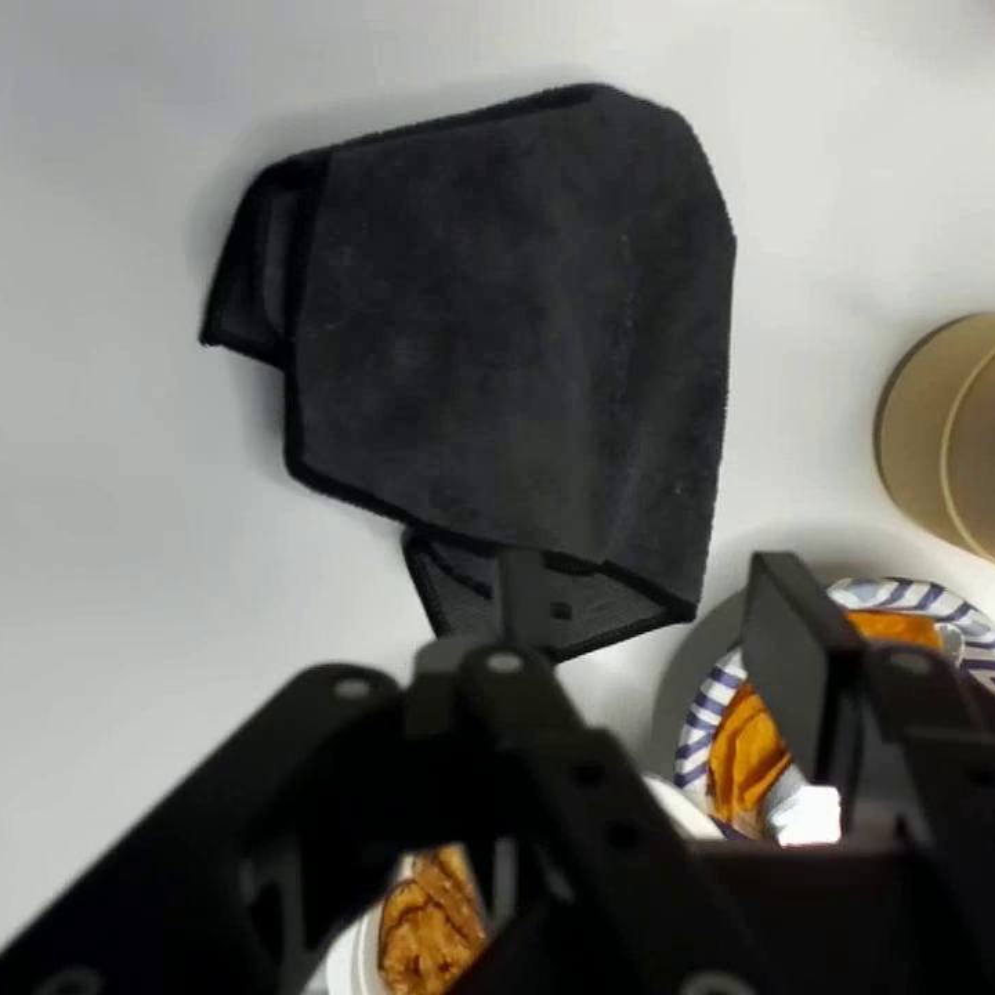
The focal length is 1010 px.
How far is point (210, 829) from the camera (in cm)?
9.5
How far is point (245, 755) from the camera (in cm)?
10.7
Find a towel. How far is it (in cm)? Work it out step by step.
Position in the image: (471, 281)
Endpoints: (426, 123), (560, 659)
Apparent size = sqrt((560 - 426)**2 + (659 - 123)**2) = 552 px
Actual size ~ 20.1 cm
Distance from the camera = focal length * actual size / apparent size = 1010 * 20.1 / 552 = 36.8 cm
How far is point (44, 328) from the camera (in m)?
0.351
